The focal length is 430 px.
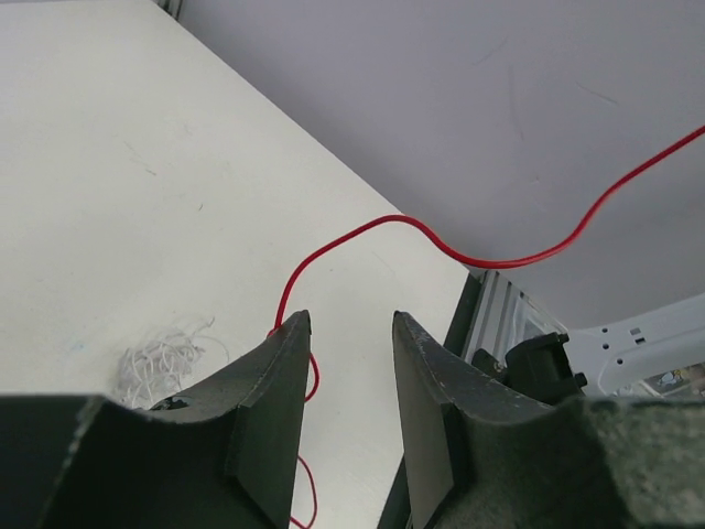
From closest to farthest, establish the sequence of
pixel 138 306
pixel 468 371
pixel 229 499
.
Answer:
1. pixel 229 499
2. pixel 468 371
3. pixel 138 306

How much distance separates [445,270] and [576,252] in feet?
0.72

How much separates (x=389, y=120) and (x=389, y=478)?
53.6cm

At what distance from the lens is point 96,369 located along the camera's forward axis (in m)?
0.34

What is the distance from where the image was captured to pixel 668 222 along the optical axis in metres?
0.63

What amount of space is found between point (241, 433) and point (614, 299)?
0.80m

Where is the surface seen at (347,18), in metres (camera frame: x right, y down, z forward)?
(-0.012, -0.386, 0.654)

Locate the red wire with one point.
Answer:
(397, 218)

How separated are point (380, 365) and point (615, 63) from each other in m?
0.49

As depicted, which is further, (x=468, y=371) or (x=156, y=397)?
(x=156, y=397)

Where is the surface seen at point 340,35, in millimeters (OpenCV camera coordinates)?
(-23, -368, 671)

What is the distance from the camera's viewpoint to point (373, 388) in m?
0.48

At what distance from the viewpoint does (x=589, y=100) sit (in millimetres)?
584

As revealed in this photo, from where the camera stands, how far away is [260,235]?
52.3 cm

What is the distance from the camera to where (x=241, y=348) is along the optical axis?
0.42 meters

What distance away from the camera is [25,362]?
31.9 centimetres

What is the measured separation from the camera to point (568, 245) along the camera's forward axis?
2.278 ft

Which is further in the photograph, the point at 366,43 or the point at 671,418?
the point at 366,43
